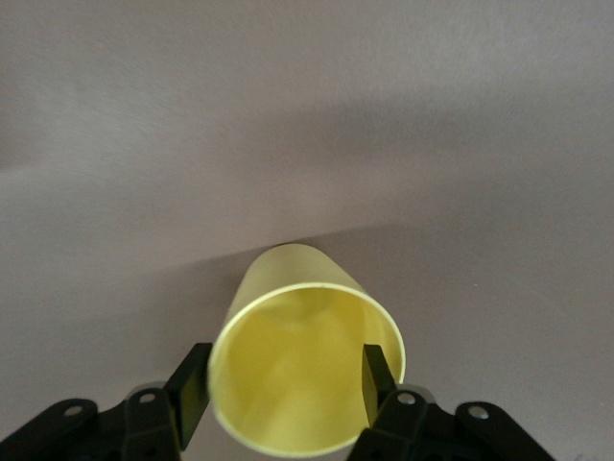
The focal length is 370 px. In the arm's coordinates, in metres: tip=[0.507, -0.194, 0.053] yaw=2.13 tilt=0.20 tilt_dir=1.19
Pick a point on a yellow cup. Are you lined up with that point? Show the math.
Yellow cup: pixel (286, 359)
Spot straight below the gripper: (281, 320)
Error right in the picture ≈ 0.001 m
Error up in the picture ≈ -0.009 m
Picture right, in the arm's axes = (cos(yaw), sin(yaw)) = (cos(2.13), sin(2.13)) = (-0.531, 0.848)
Picture up, in the arm's axes = (-sin(yaw), cos(yaw)) = (-0.848, -0.531)
Move = error right * picture right + error up * picture up = 0.001 * (-0.531, 0.848) + (-0.009) * (-0.848, -0.531) = (0.007, 0.006) m
Goal = tip + move = (0.507, -0.194) + (0.007, 0.006) = (0.514, -0.188) m
Distance to move = sqrt(0.007^2 + 0.006^2) = 0.009 m
Lined up (within 0.02 m)? 0.009 < 0.02, so yes
